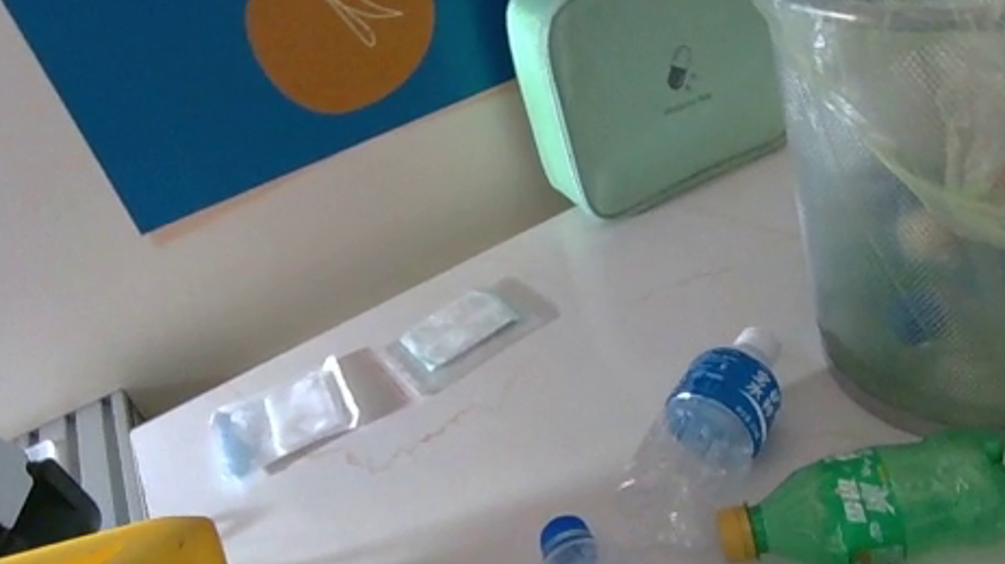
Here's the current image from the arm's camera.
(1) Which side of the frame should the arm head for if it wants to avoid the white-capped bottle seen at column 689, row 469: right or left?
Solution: Left
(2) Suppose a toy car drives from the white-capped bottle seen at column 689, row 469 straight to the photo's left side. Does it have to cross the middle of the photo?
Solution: Yes
